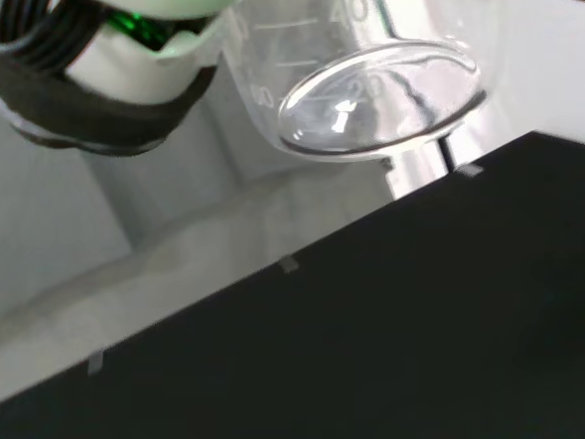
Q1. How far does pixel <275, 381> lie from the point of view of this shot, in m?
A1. 0.574 m, roughly.

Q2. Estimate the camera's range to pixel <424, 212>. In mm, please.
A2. 750 mm.

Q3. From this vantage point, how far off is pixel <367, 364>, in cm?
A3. Roughly 54.9 cm from the viewpoint.

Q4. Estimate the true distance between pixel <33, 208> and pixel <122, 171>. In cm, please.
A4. I get 19.1 cm.

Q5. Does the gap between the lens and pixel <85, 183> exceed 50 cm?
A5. Yes

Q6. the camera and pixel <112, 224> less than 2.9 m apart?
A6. Yes

